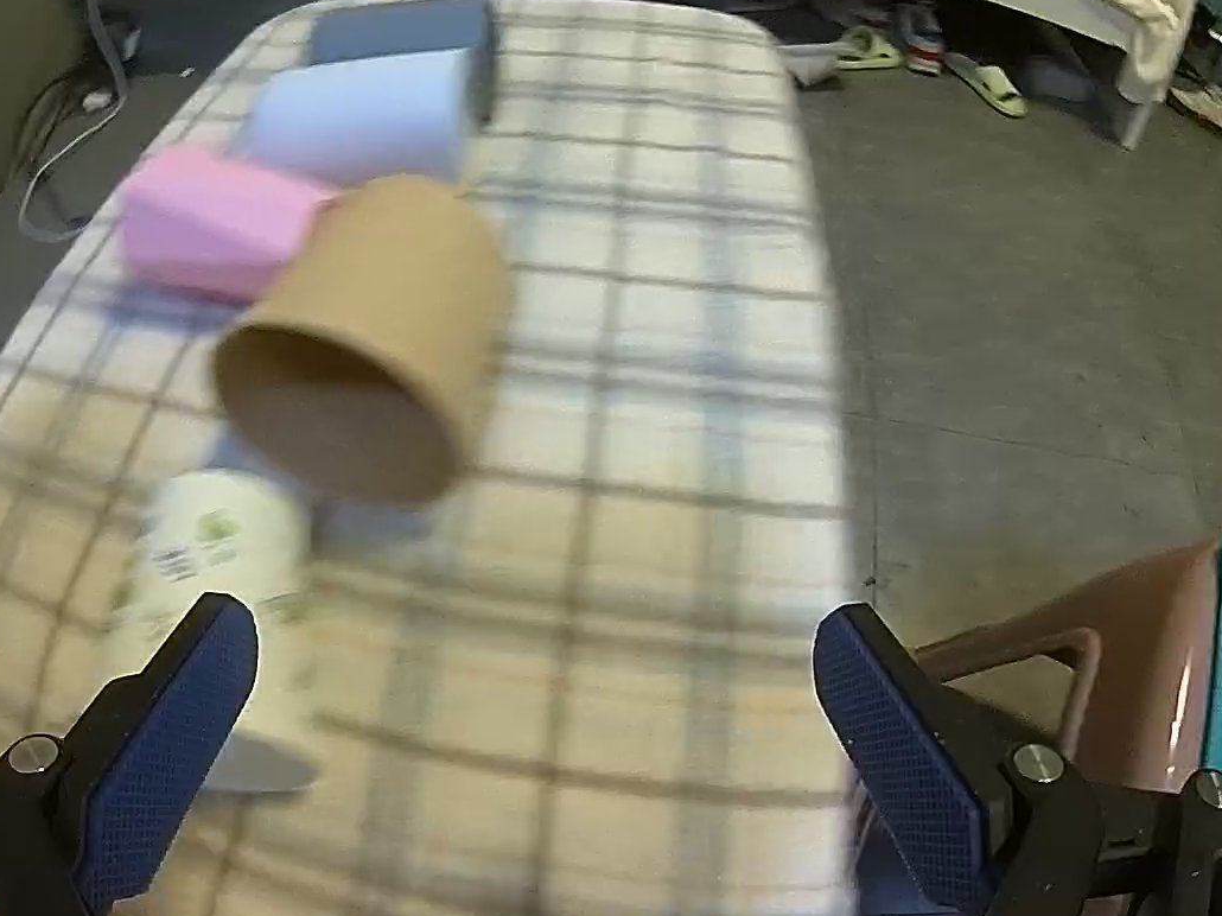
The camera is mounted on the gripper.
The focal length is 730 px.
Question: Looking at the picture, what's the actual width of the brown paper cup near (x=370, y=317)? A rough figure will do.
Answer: 3 inches

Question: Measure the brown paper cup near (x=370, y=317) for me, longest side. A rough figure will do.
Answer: 4 inches

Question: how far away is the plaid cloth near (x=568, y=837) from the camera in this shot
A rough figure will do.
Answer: 7 inches

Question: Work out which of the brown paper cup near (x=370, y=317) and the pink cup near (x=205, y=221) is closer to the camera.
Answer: the brown paper cup

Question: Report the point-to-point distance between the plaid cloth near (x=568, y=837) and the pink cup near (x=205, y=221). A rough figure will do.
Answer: 10 inches

